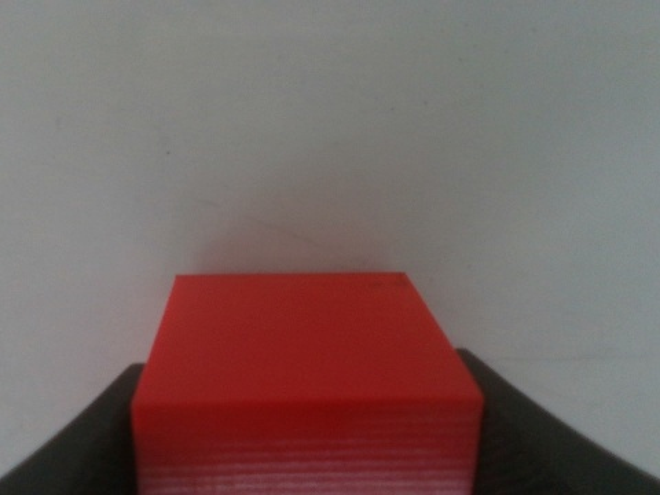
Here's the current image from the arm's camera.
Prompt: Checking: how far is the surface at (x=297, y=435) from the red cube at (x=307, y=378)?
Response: 0.3 in

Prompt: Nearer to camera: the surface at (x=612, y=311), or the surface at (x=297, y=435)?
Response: the surface at (x=297, y=435)

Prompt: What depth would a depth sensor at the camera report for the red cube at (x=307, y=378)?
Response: 3.7 in

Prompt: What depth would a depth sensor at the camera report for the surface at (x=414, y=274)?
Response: 5.7 in

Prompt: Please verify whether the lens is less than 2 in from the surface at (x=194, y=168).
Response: no

